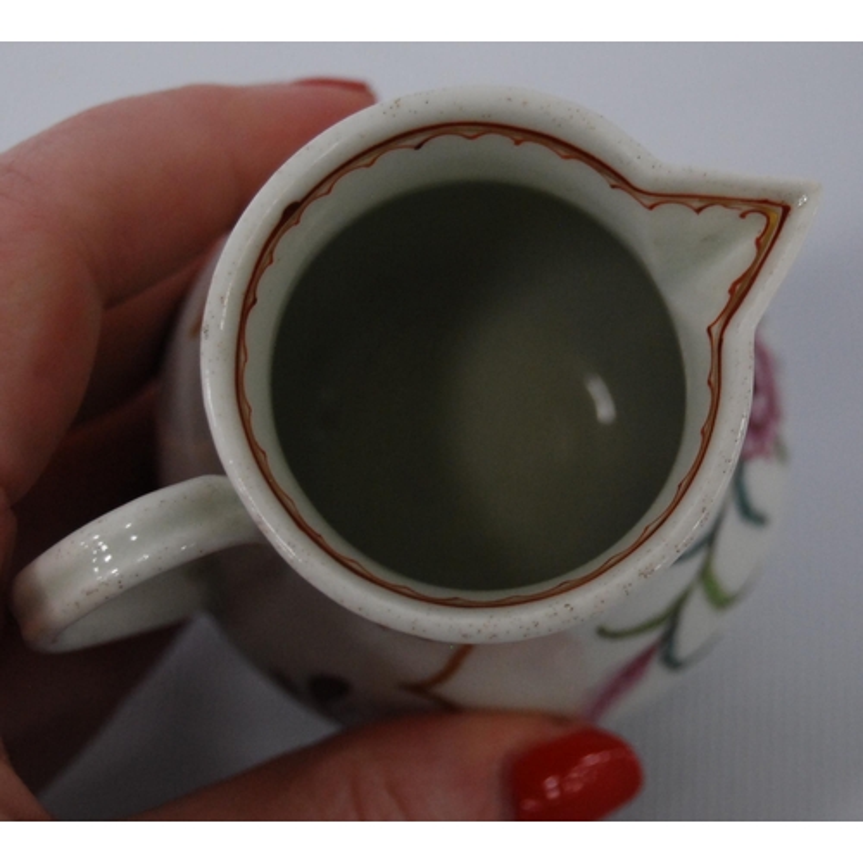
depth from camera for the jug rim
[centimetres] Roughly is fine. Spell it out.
Fifteen centimetres
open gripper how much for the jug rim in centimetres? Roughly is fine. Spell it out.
Five centimetres
